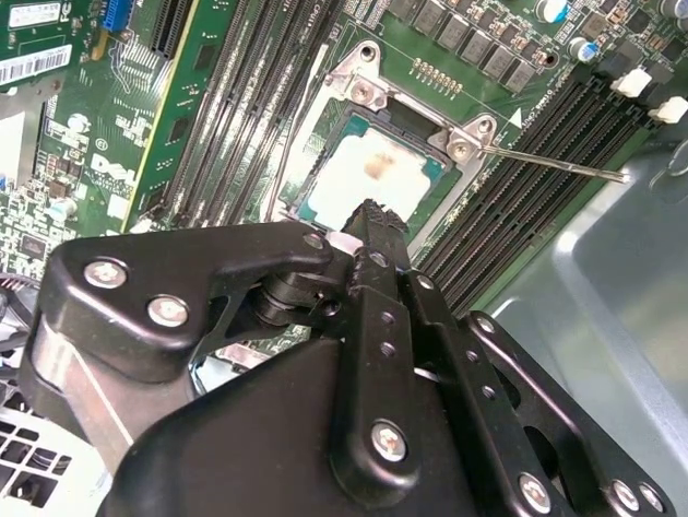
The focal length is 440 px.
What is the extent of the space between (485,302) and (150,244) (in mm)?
185

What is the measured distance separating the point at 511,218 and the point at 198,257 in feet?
0.51

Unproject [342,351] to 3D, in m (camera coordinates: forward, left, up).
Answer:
(0.083, 0.000, -0.018)

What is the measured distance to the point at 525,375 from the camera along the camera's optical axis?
0.11 m

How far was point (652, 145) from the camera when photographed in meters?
0.18

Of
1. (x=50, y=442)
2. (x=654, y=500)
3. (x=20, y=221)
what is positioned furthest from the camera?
(x=50, y=442)

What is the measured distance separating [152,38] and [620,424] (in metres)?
0.21

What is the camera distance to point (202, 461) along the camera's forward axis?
5.3 centimetres

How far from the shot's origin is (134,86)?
0.564 feet

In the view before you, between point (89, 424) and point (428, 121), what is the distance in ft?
0.50

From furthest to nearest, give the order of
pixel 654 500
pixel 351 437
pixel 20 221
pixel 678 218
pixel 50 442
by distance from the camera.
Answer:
pixel 50 442 → pixel 20 221 → pixel 678 218 → pixel 654 500 → pixel 351 437

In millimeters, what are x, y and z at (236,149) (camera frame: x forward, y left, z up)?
(184, 46, 46)

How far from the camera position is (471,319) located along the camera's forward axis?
0.12 m

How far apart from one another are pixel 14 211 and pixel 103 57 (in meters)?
0.10

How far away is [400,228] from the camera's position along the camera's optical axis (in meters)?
0.16

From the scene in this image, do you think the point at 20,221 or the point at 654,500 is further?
the point at 20,221

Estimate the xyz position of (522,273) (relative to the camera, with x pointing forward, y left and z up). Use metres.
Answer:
(0.215, -0.089, -0.008)

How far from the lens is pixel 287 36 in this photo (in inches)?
6.27

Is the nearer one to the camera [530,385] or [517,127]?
[530,385]

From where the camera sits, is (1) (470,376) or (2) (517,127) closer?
(1) (470,376)

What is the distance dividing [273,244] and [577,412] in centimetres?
8.1

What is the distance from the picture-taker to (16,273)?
0.23 metres

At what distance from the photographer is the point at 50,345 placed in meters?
0.07
